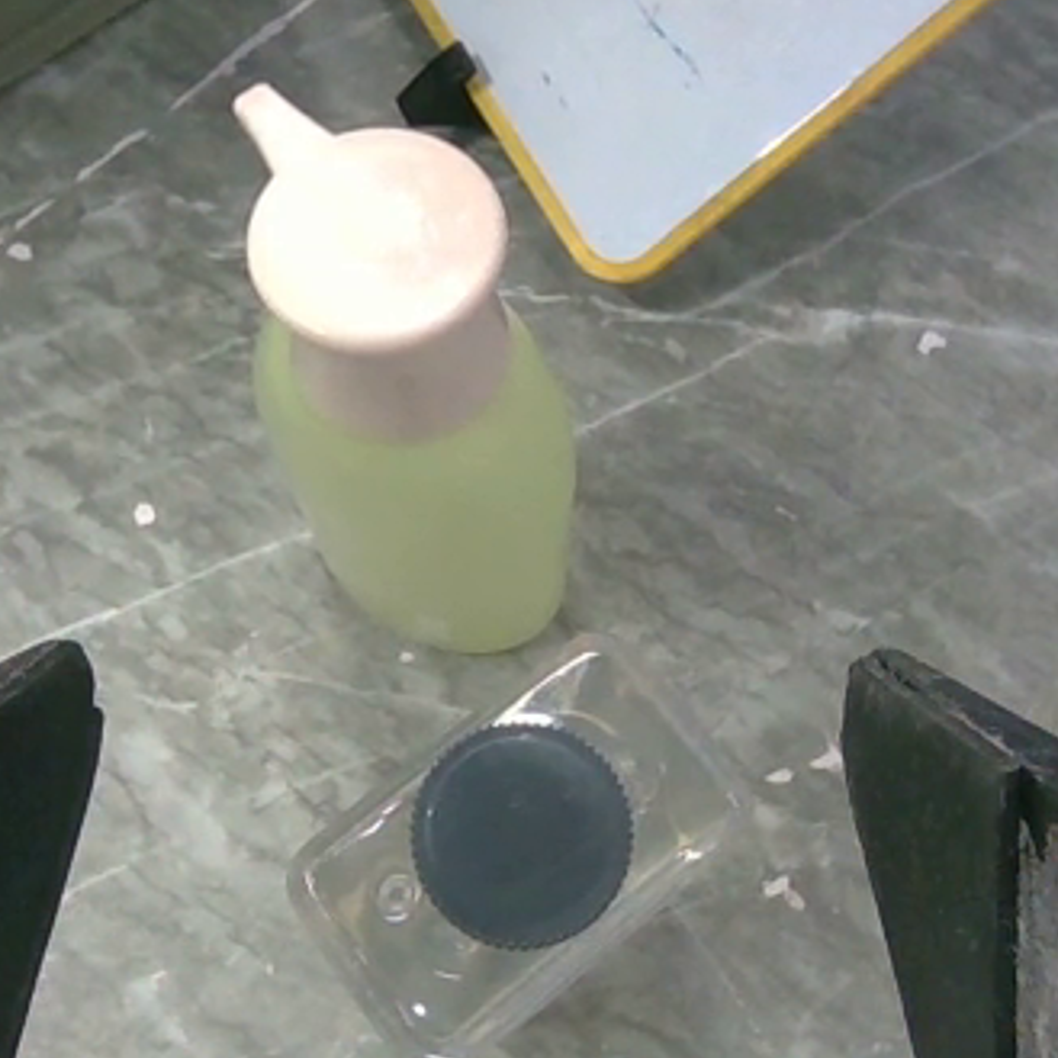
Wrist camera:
Would you mind estimating how wide the black cap at pixel (525, 824) is?
(A) 0.016 m
(B) 0.034 m
-> B
Now determine: the black cap at pixel (525, 824) or the green bottle, which is farther from the camera?
(A) the green bottle
(B) the black cap
-> A
what's the real distance the black cap at pixel (525, 824) to the green bottle at pixel (416, 416)
(A) 0.091 m
(B) 0.162 m
(C) 0.029 m
(D) 0.052 m
-> A
